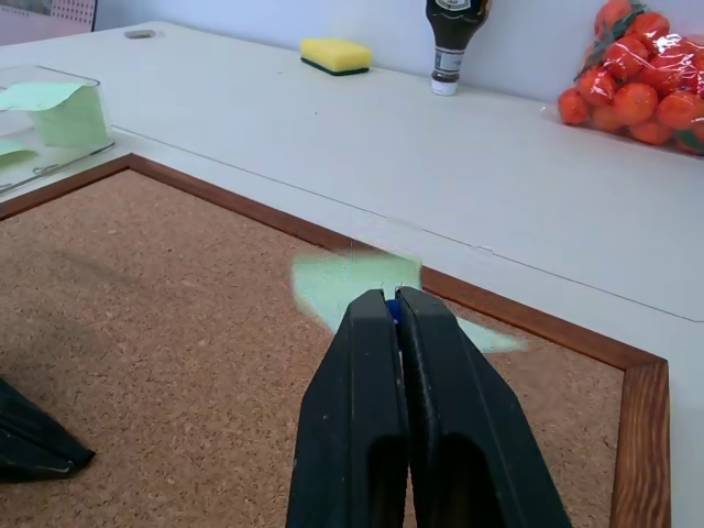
Question: In terms of distance to the camera, which is greater: point (424, 301) or point (109, 442)?
Answer: point (109, 442)

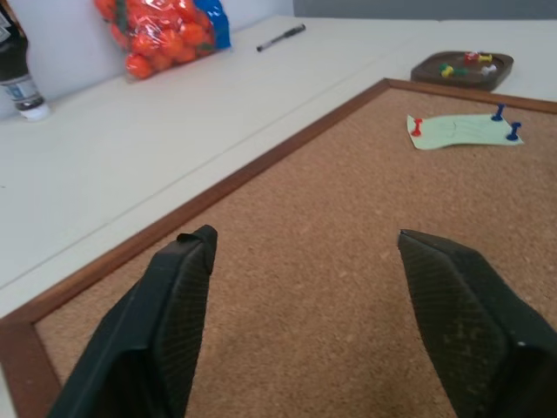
Question: In terms of distance to the camera, which is greater: point (353, 143) or point (230, 338)?
Answer: point (353, 143)

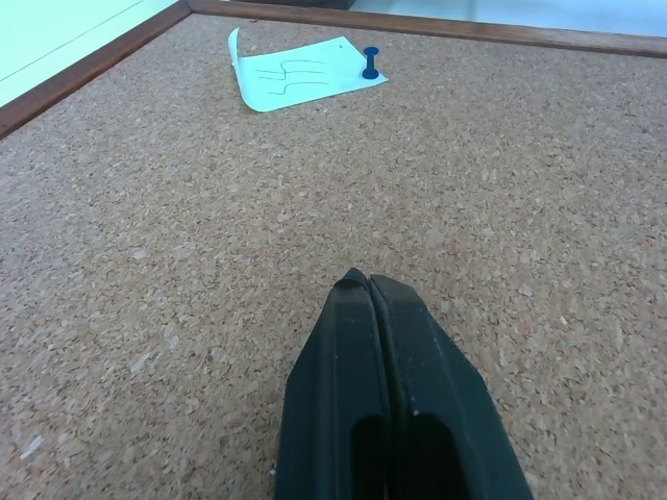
Question: In terms of distance to the camera, which is greater: point (391, 229) or point (575, 415)?
Answer: point (391, 229)

